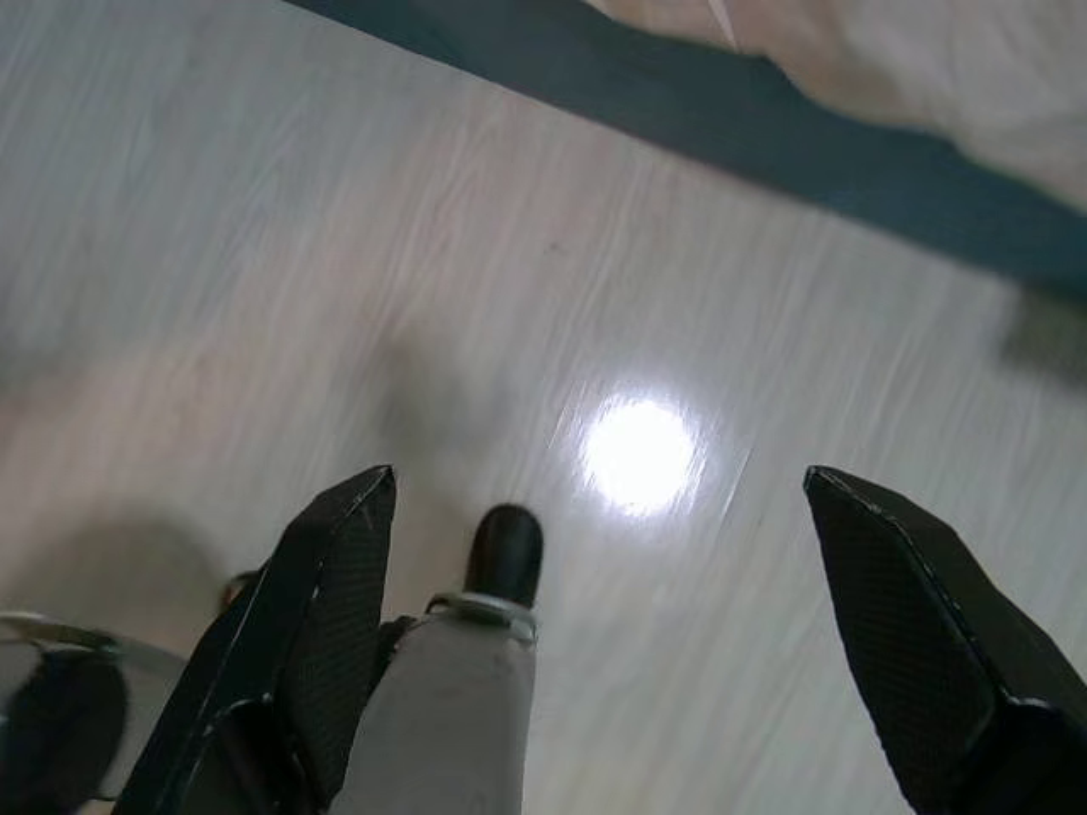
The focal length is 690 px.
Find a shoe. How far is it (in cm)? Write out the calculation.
Position in the image: (506, 547)
Edge pixels: (473, 546), (540, 559)
Apparent size = √((540 - 473)² + (559 - 546)²) = 68 px
Actual size ≈ 6.3 cm
Distance from the camera = focal length × actual size / apparent size = 690 × 6.3 / 68 = 63.9 cm
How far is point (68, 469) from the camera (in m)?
0.672
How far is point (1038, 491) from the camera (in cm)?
64.1
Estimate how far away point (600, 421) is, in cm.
65.4
